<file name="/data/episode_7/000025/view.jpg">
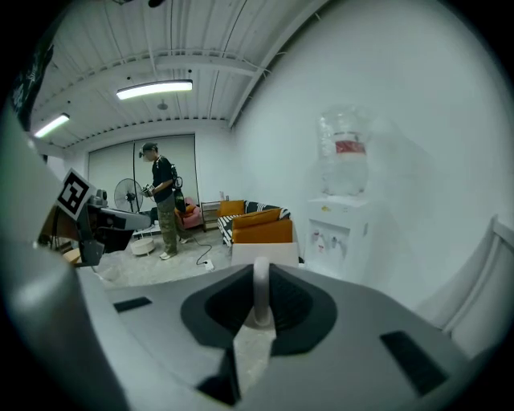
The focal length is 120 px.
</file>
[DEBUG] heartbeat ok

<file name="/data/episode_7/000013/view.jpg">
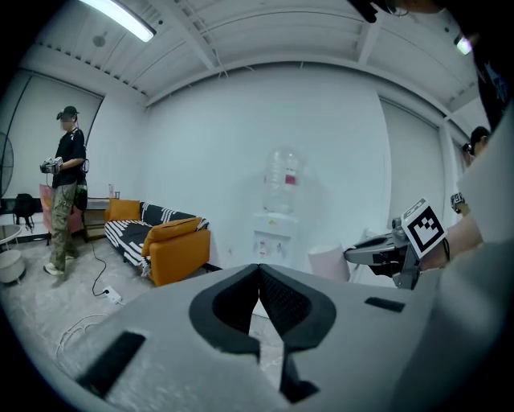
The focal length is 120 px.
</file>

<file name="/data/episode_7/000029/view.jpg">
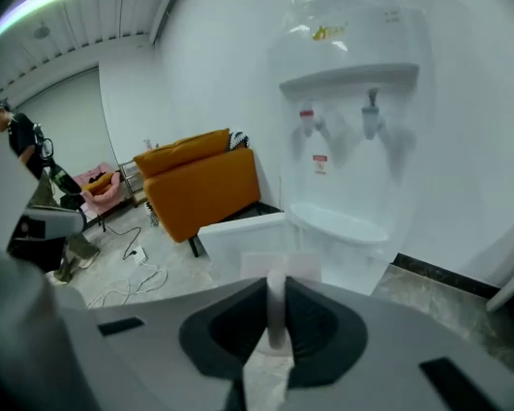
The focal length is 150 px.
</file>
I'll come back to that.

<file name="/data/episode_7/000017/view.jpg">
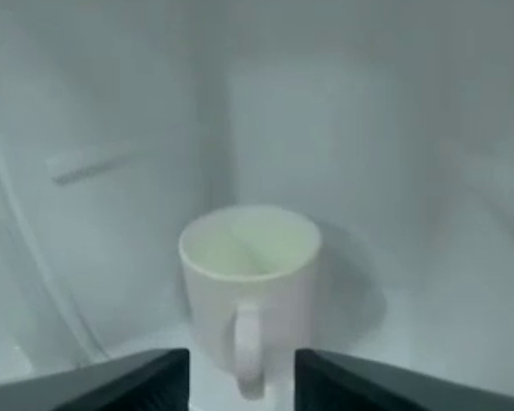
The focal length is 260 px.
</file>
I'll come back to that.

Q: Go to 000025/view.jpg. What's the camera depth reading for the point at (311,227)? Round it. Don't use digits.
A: Sixty-five centimetres.
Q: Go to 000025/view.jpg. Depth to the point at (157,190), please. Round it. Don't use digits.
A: One hundred twenty-nine centimetres.
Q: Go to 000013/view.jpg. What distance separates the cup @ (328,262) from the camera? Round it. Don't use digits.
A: Twenty-one centimetres.
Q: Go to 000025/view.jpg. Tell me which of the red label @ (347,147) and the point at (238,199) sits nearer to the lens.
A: The red label @ (347,147).
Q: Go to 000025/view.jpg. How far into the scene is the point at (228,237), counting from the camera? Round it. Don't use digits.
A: One hundred forty-four centimetres.
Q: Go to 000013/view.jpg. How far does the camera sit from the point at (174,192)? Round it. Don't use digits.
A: One hundred forty-five centimetres.
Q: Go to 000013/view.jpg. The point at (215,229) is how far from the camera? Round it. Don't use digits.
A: One hundred twenty-eight centimetres.
